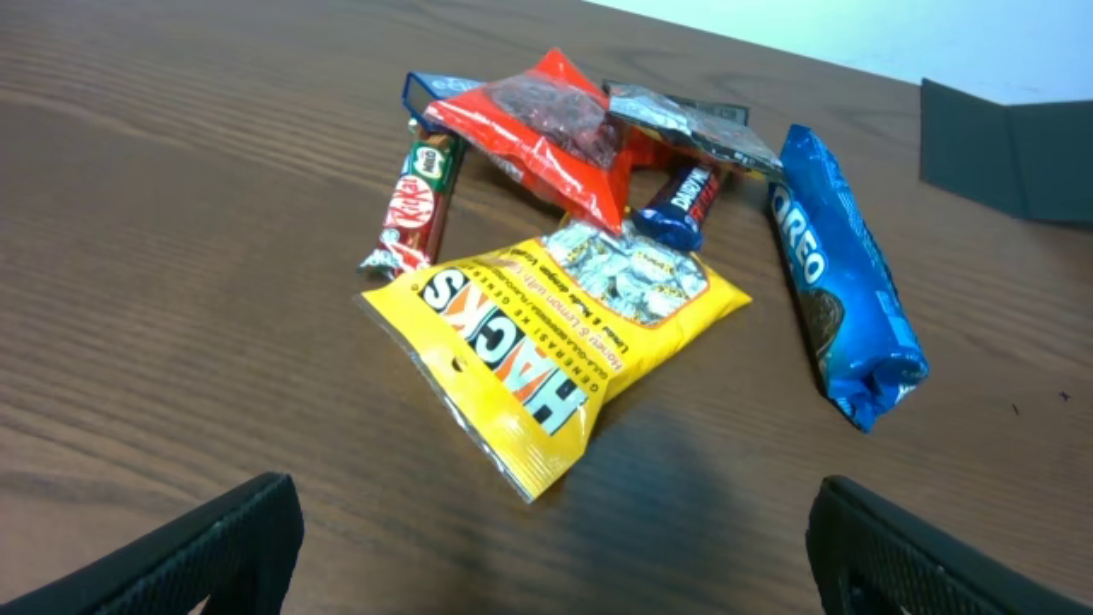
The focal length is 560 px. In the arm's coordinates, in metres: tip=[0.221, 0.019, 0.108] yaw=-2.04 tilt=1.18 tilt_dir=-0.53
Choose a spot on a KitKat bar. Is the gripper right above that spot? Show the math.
KitKat bar: pixel (410, 204)
Where the gripper would land: below the image
Offset right in the image ≈ -0.057 m
Offset up in the image ≈ 0.191 m
Image right, in the arm's axes = (cos(yaw), sin(yaw)) = (cos(-2.04), sin(-2.04)) = (-0.452, -0.892)
Image up, in the arm's axes = (-sin(yaw), cos(yaw)) = (0.892, -0.452)
Move = offset right × image right + offset up × image up = -0.057 × (-0.452, -0.892) + 0.191 × (0.892, -0.452) = (0.196, -0.035) m
Goal = tip + move = (0.221, 0.019) + (0.196, -0.035) = (0.417, -0.016) m
Distance to move = √(0.196² + (-0.035)²) = 0.199 m
Lined up (within 0.02 m)? 0.199 ≥ 0.02, so no
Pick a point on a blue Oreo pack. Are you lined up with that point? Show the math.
Blue Oreo pack: pixel (837, 292)
Where the gripper would land: below the image
Offset right in the image ≈ 0.156 m
Offset up in the image ≈ 0.148 m
Image right, in the arm's axes = (cos(yaw), sin(yaw)) = (cos(-2.04), sin(-2.04)) = (-0.452, -0.892)
Image up, in the arm's axes = (-sin(yaw), cos(yaw)) = (0.892, -0.452)
Move = offset right × image right + offset up × image up = 0.156 × (-0.452, -0.892) + 0.148 × (0.892, -0.452) = (0.062, -0.206) m
Goal = tip + move = (0.221, 0.019) + (0.062, -0.206) = (0.283, -0.187) m
Distance to move = √(0.062² + (-0.206)²) = 0.215 m
Lined up (within 0.02 m)? 0.215 ≥ 0.02, so no
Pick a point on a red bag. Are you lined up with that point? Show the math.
Red bag: pixel (537, 118)
Where the gripper would land: below the image
Offset right in the image ≈ 0.002 m
Offset up in the image ≈ 0.228 m
Image right, in the arm's axes = (cos(yaw), sin(yaw)) = (cos(-2.04), sin(-2.04)) = (-0.452, -0.892)
Image up, in the arm's axes = (-sin(yaw), cos(yaw)) = (0.892, -0.452)
Move = offset right × image right + offset up × image up = 0.002 × (-0.452, -0.892) + 0.228 × (0.892, -0.452) = (0.202, -0.105) m
Goal = tip + move = (0.221, 0.019) + (0.202, -0.105) = (0.423, -0.086) m
Distance to move = √(0.202² + (-0.105)²) = 0.228 m
Lined up (within 0.02 m)? 0.228 ≥ 0.02, so no
